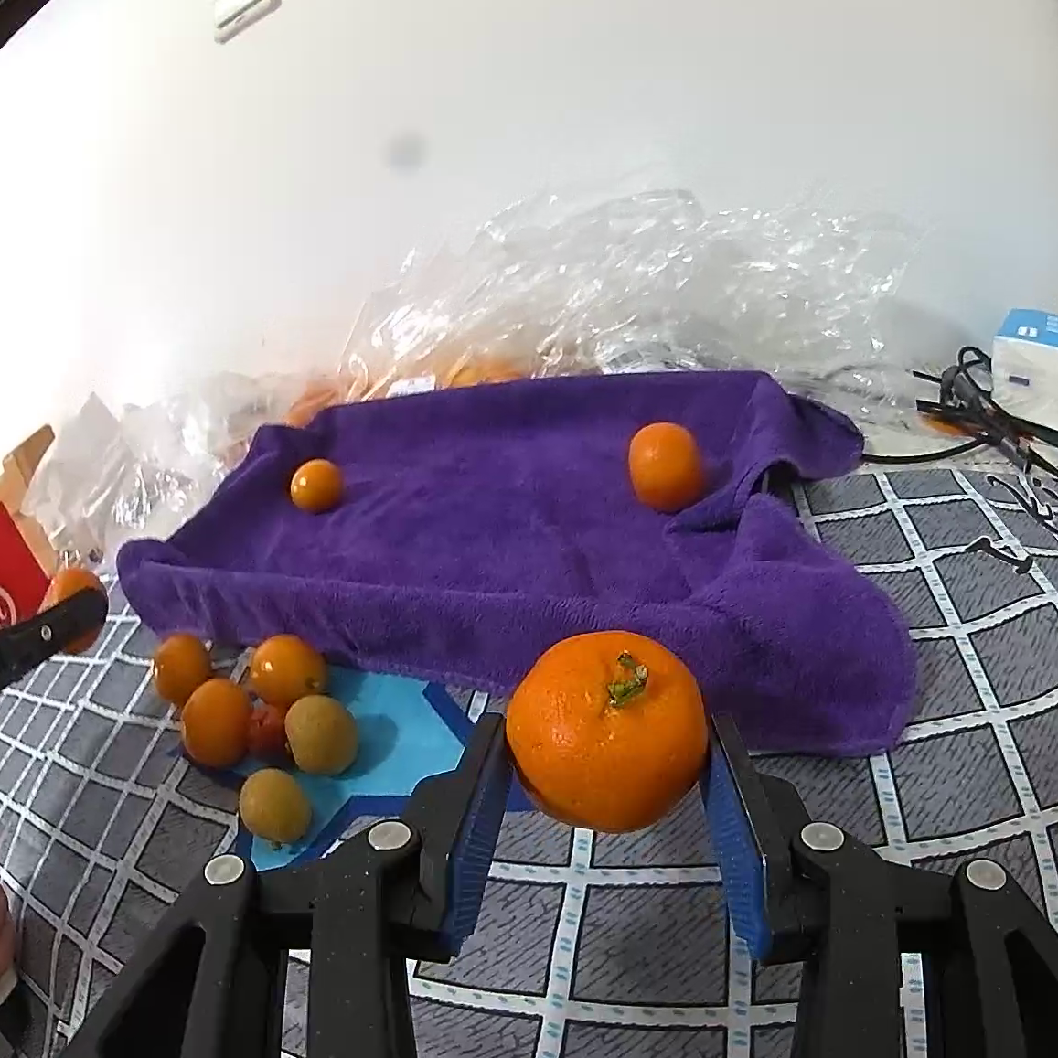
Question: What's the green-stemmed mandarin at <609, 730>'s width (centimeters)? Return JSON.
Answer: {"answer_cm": 3.8}

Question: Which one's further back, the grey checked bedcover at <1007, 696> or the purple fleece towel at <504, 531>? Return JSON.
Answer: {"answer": "purple fleece towel"}

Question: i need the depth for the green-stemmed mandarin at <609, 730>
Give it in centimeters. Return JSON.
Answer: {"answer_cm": 9.8}

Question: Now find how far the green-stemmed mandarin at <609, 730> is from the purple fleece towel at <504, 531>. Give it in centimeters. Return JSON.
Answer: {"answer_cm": 18.2}

